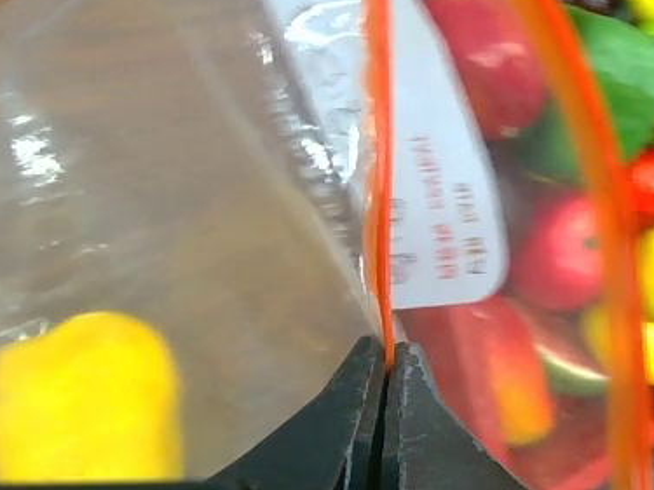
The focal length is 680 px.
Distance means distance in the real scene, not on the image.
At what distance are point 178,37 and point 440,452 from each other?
0.302 m

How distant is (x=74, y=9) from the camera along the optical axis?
32.8 cm

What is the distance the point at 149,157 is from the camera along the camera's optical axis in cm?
33.7

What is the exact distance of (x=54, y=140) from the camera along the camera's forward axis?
0.320 metres

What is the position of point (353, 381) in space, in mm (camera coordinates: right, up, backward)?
(5, -23, -118)

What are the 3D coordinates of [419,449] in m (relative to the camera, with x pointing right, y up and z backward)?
(0.012, -0.027, -0.089)

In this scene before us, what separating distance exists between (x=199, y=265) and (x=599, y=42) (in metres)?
0.220

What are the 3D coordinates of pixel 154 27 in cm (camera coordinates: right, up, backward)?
(-8.2, 10.5, -34.3)

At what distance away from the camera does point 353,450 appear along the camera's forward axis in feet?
0.292

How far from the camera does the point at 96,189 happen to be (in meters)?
0.326

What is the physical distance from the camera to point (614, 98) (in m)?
0.314

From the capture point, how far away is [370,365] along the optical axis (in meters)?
0.128

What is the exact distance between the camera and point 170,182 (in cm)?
34.0

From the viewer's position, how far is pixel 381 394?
115 mm

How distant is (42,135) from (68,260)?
5.6 cm

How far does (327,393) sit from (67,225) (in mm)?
239
